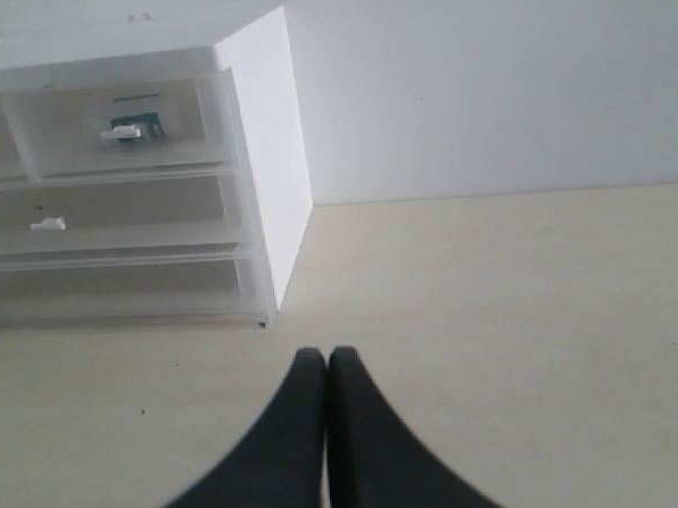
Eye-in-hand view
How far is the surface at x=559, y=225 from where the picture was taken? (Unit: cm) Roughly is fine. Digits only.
61

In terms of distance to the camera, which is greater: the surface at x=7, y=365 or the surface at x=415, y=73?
surface at x=415, y=73

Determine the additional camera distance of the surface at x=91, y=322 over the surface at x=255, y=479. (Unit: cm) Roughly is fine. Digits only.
47

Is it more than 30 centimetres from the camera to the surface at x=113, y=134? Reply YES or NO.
YES

